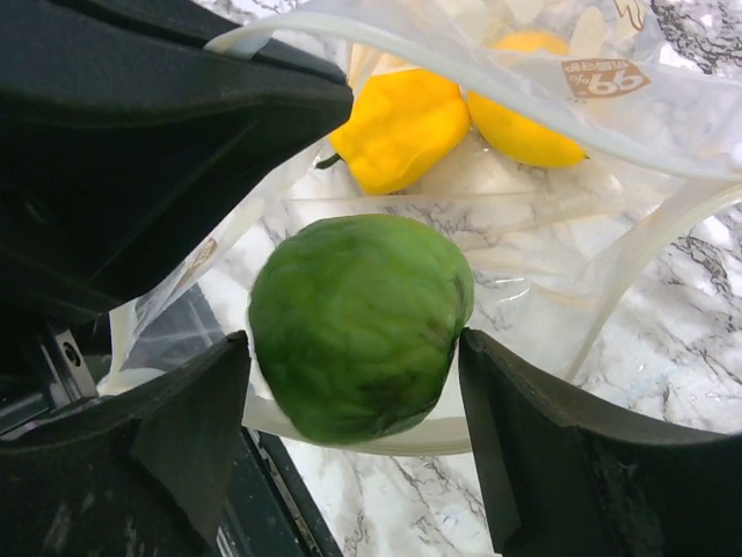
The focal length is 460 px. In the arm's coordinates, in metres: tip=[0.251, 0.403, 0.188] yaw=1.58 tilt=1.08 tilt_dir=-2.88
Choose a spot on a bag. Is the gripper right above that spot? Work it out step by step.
Bag: pixel (554, 243)
Spot straight below the gripper: (356, 341)
Gap right in the picture ≈ 0.054 m
Gap up in the picture ≈ 0.063 m
Picture right, in the arm's axes = (cos(yaw), sin(yaw)) = (cos(1.58), sin(1.58)) = (-0.009, 1.000)
Picture up, in the arm's axes = (-sin(yaw), cos(yaw)) = (-1.000, -0.009)
Move = gap right × picture right + gap up × picture up = 0.054 × (-0.009, 1.000) + 0.063 × (-1.000, -0.009) = (-0.063, 0.053) m
New position = tip + move = (0.251, 0.403) + (-0.063, 0.053) = (0.188, 0.456) m
Length of the move = √((-0.063)² + 0.053²) = 0.082 m
Lined up (within 0.02 m)? 0.082 ≥ 0.02, so no
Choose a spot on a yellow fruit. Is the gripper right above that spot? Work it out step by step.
Yellow fruit: pixel (516, 136)
Spot straight below the gripper: (356, 341)
Gap right in the picture ≈ 0.039 m
Gap up in the picture ≈ 0.119 m
Picture right, in the arm's axes = (cos(yaw), sin(yaw)) = (cos(1.58), sin(1.58)) = (-0.009, 1.000)
Picture up, in the arm's axes = (-sin(yaw), cos(yaw)) = (-1.000, -0.009)
Move = gap right × picture right + gap up × picture up = 0.039 × (-0.009, 1.000) + 0.119 × (-1.000, -0.009) = (-0.119, 0.038) m
New position = tip + move = (0.251, 0.403) + (-0.119, 0.038) = (0.132, 0.441) m
Length of the move = √((-0.119)² + 0.038²) = 0.125 m
Lined up (within 0.02 m)? 0.125 ≥ 0.02, so no
